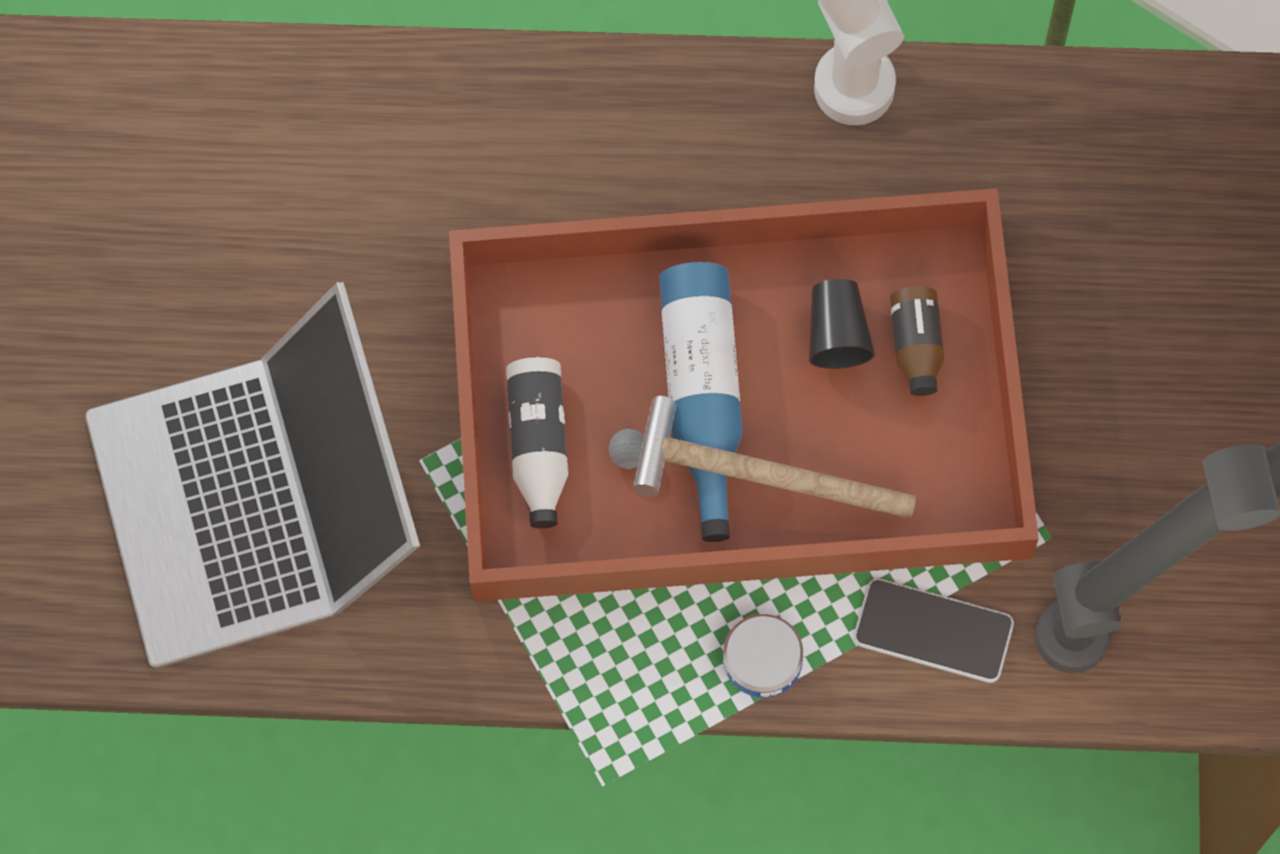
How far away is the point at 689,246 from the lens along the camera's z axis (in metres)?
3.572

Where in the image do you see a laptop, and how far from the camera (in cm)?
(254,491), 349.0 cm

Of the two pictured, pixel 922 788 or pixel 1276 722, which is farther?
pixel 922 788

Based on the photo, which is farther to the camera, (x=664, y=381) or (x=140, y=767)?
(x=140, y=767)

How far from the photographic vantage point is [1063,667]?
11.144 feet

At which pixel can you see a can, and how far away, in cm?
(763, 655), 339.5 cm

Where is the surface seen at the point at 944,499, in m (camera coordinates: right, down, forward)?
(0.329, 0.078, 3.478)

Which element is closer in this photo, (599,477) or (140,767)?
(599,477)

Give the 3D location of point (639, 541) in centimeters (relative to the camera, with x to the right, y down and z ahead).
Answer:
(-0.1, 12.3, 347.1)

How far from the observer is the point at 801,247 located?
11.728 ft

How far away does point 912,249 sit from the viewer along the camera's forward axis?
140.59 inches

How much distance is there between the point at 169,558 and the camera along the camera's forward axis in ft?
11.378

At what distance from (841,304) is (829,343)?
0.158ft

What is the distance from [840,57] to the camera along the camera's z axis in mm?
3517

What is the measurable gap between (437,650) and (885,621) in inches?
18.86

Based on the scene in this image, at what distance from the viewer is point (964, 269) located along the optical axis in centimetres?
356.2

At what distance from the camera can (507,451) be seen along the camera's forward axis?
138.08 inches

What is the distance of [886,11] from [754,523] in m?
0.566

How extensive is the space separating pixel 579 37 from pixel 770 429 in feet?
1.699
